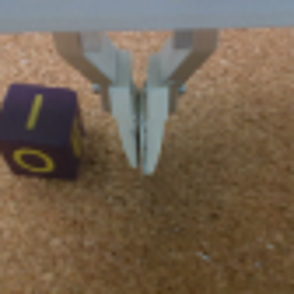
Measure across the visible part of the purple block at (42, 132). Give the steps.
Real size ≈ 4.5 cm
Edge pixels: (42, 89), (42, 176)
Size in the image = 176 − 89 = 87 px
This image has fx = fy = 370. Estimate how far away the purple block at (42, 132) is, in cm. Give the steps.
Distance = focal length × real size / size in the image = 370 × 4.5 / 87 = 19.1 cm
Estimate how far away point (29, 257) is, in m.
0.177
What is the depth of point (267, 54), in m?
0.260
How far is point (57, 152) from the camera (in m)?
0.176
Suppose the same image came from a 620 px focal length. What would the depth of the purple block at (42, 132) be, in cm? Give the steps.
Distance = focal length × real size / size in the image = 620 × 4.5 / 87 = 32.1 cm
